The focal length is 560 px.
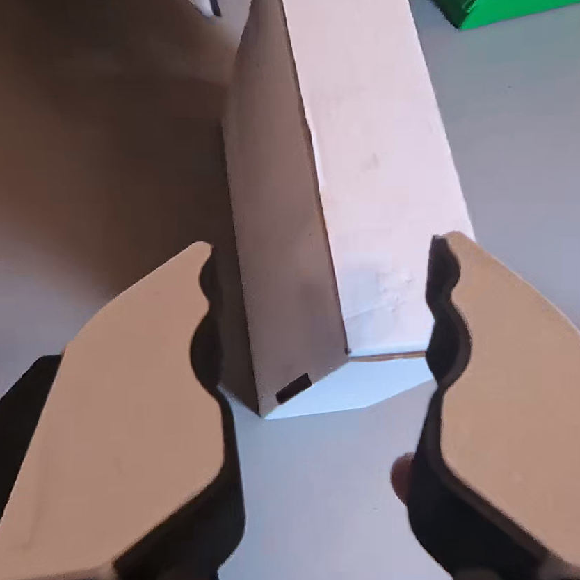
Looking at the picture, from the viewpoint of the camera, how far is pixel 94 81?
0.280 m

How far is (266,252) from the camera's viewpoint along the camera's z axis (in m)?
0.217

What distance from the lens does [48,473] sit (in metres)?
0.075

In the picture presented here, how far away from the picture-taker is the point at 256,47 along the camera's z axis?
0.218 meters

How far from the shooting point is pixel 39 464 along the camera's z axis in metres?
0.077
